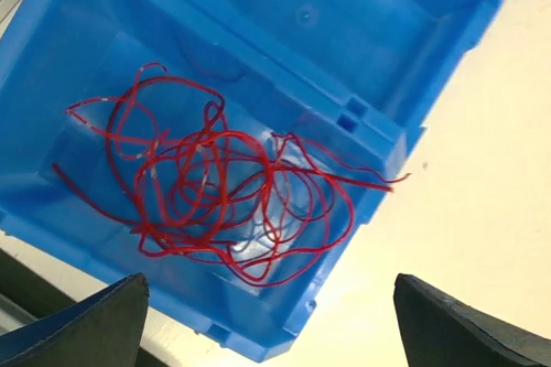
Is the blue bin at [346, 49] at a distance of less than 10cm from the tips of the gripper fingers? nope
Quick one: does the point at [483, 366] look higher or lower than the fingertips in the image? lower
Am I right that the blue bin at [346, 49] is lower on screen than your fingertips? nope
